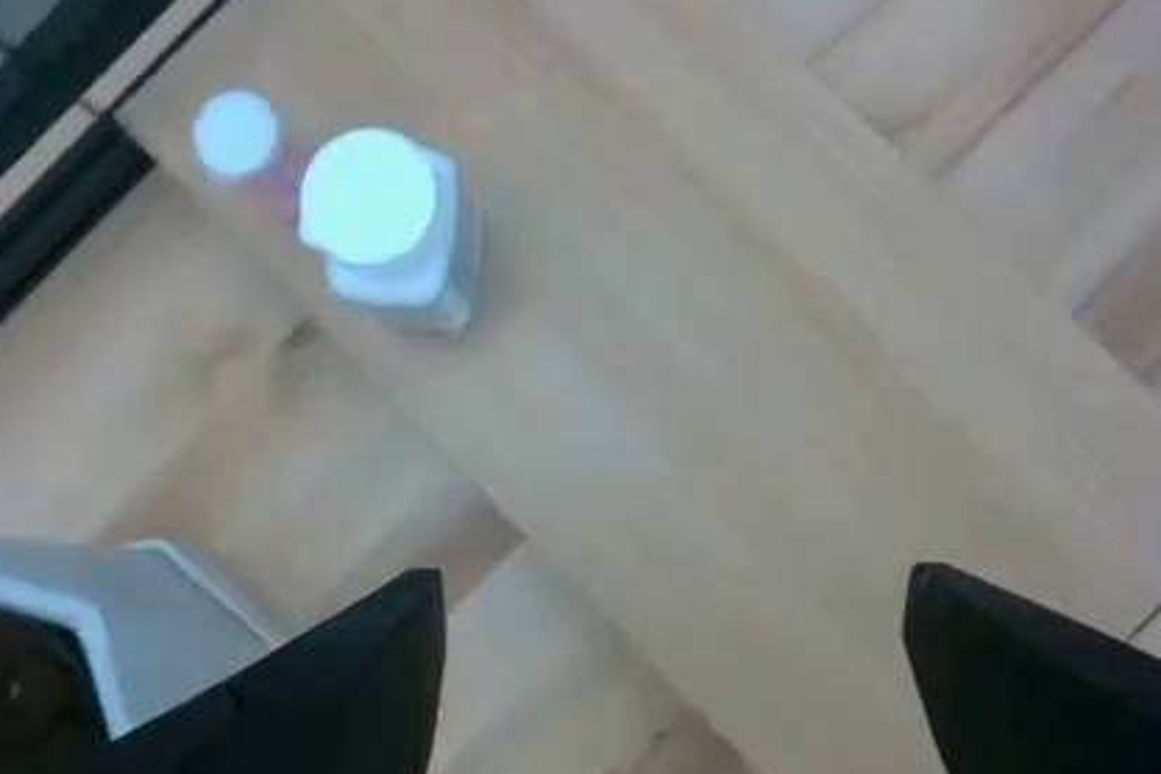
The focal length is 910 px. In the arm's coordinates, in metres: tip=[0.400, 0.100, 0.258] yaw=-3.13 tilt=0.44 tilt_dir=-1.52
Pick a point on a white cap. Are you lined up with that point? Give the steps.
White cap: at (368, 204)
Going straight down, the gripper lands at: (634, 557)
Error right in the image ≈ -0.075 m
Error up in the image ≈ 0.101 m
Image right, in the arm's axes = (cos(yaw), sin(yaw)) = (cos(-3.13), sin(-3.13)) = (-1.000, -0.012)
Image up, in the arm's axes = (-sin(yaw), cos(yaw)) = (0.012, -1.000)
Move = error right × image right + error up × image up = -0.075 × (-1.000, -0.012) + 0.101 × (0.012, -1.000) = (0.076, -0.100) m
New position = tip + move = (0.400, 0.100) + (0.076, -0.100) = (0.476, 0.000) m
Length of the move = √(0.076² + (-0.100)²) = 0.126 m
Lined up (within 0.02 m)? 0.126 ≥ 0.02, so no
